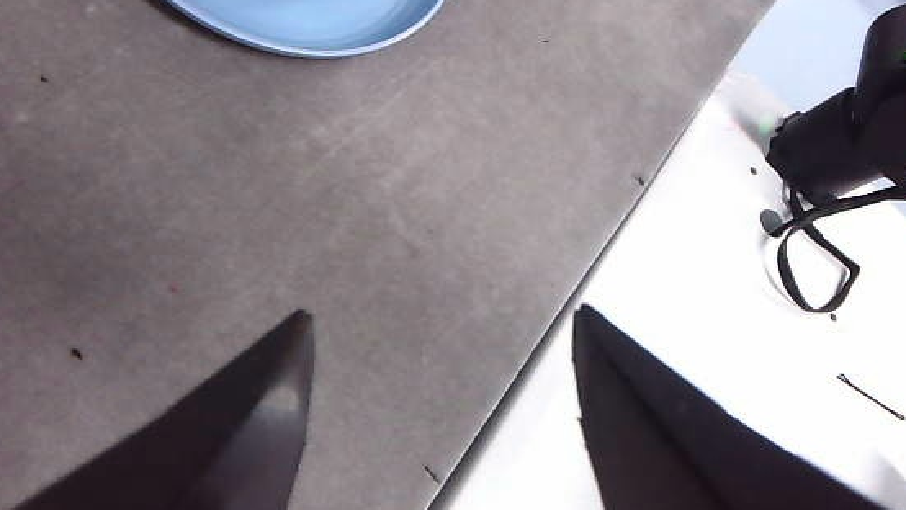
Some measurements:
What distance lies between the blue plate at 362,15 and the tips of the gripper? 32 cm
